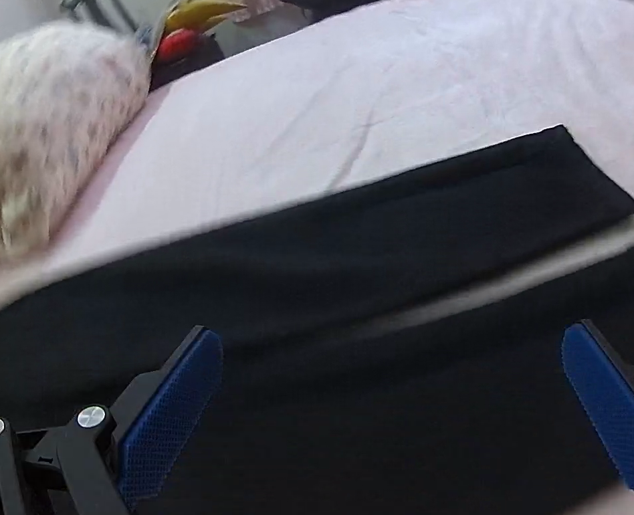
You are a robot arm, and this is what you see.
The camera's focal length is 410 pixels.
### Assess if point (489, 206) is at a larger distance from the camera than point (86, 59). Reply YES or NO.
NO

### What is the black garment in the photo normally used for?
Covering the legs when worn

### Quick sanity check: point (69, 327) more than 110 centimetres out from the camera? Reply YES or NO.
NO

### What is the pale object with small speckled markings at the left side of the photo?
It appears to be a pillow or cushion with a speckled pattern.

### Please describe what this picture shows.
The picture shows a pair of black pants laid out on a pale pink sheet, with a speckled cushion-like object at the left, some colorful items in the background, and the blue-padded fingers of a gripper in the foreground.

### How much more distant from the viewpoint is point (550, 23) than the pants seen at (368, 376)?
About 24.6 centimetres

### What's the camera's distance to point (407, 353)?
About 26.7 centimetres

